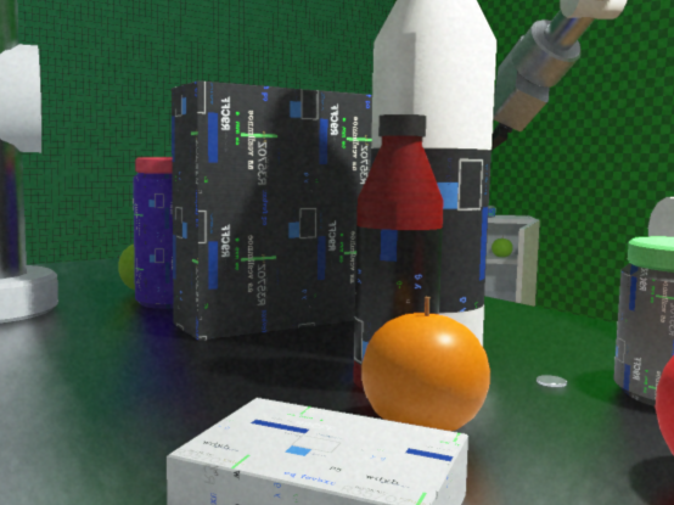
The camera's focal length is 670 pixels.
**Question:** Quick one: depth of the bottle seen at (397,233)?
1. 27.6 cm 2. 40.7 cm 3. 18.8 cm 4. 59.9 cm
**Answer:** 2.

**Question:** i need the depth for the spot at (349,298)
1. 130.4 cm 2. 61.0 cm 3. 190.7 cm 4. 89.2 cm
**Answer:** 2.

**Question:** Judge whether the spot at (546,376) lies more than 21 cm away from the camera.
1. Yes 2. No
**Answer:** 1.

